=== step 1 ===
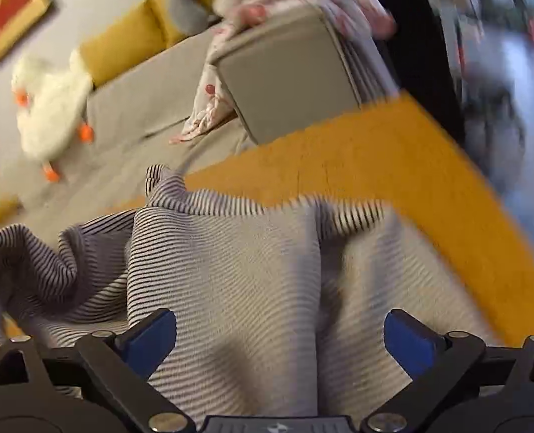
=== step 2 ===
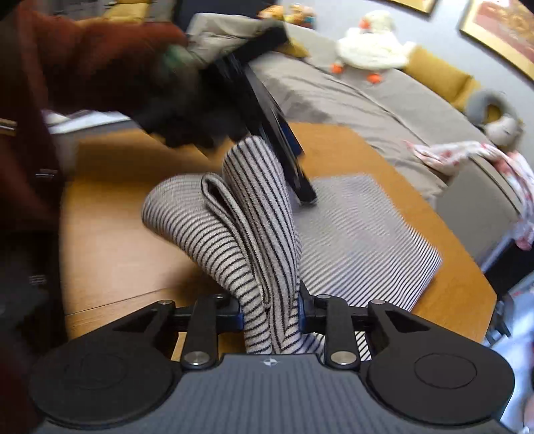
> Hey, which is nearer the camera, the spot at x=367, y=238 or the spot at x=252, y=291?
The spot at x=252, y=291.
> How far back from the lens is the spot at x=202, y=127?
Around 23.5 centimeters.
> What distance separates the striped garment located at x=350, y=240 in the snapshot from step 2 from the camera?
Around 25.9 centimeters.
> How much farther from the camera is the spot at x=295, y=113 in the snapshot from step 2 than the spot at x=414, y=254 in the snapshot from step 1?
87.6 centimeters.
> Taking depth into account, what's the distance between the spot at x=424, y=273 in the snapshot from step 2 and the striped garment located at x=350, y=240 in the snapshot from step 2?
Around 11.0 centimeters.
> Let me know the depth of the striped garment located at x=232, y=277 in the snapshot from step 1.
Around 18.1 centimeters.
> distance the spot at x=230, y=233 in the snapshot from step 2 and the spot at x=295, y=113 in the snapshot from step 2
Around 106.1 centimeters.
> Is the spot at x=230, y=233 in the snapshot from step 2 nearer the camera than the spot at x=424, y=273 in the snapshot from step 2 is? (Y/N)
Y.
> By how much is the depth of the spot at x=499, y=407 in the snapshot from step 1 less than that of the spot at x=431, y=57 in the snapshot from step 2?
97.5 centimeters.
